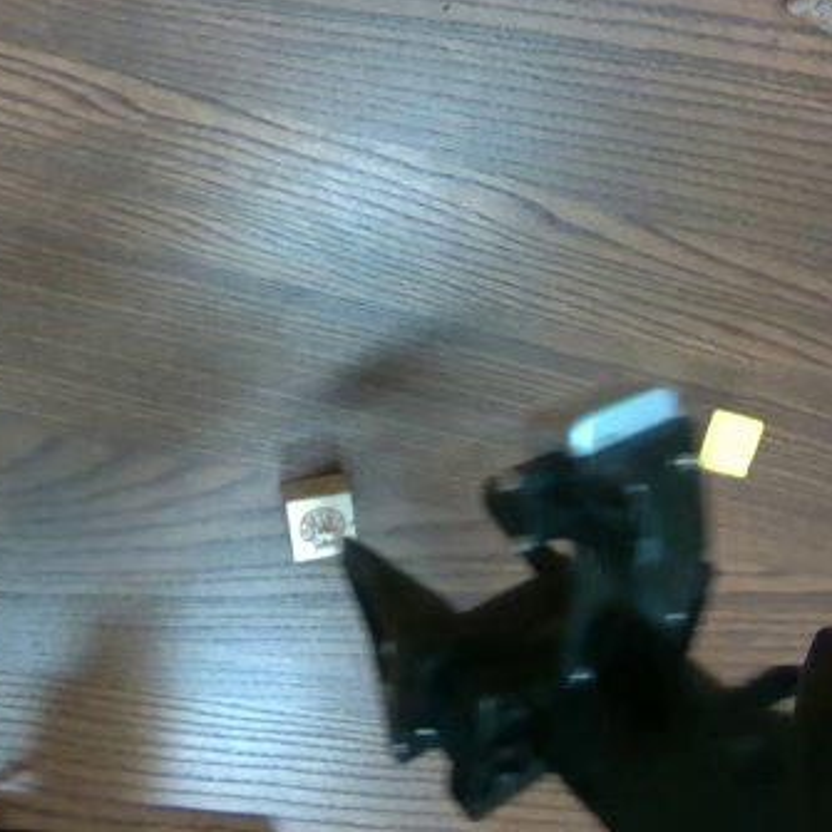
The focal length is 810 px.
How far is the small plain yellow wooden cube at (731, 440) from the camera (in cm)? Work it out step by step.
Real span ≈ 3.2 cm
Endpoints: (720, 473), (741, 412)
Apparent span = √((741 − 720)² + (473 − 412)²) = 65 px
Distance = focal length × real span / apparent span = 810 × 3.2 / 65 = 39.9 cm
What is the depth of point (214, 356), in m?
0.37
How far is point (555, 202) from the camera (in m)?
0.39
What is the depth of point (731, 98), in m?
0.40
